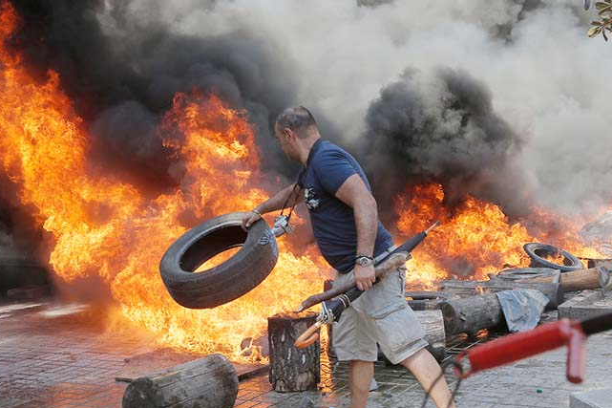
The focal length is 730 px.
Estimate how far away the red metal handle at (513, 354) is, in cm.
159.1
